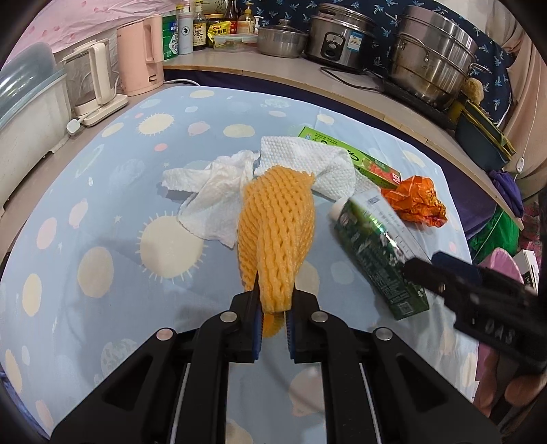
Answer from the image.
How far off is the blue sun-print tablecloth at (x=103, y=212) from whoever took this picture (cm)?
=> 17.4 cm
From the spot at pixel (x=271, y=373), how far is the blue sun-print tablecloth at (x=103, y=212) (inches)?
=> 8.9 in
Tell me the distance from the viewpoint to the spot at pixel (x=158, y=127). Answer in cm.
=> 27.1 cm
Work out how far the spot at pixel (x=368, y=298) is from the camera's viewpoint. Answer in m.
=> 0.169 m
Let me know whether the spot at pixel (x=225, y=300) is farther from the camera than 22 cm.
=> no
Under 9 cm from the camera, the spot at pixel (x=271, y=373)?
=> no
